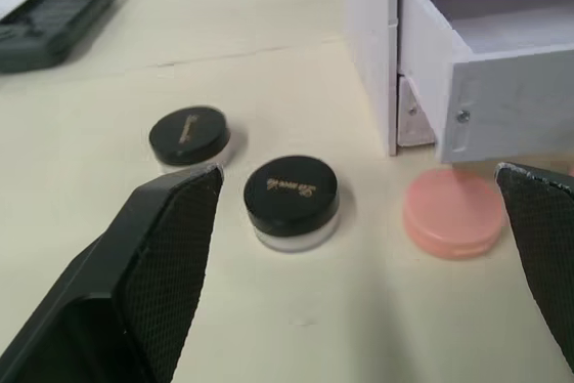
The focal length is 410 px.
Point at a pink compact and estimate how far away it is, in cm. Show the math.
Position in the image: (454, 213)
Edge pixels: (404, 202), (501, 226)
Size in the image = √((501 − 404)² + (226 − 202)²) = 100 px
Physical size ≈ 5.2 cm
Distance from the camera = focal length × physical size ÷ size in the image = 410 × 5.2 ÷ 100 = 21.3 cm
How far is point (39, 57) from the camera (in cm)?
39.9
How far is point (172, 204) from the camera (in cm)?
7.1
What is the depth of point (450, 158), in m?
0.167
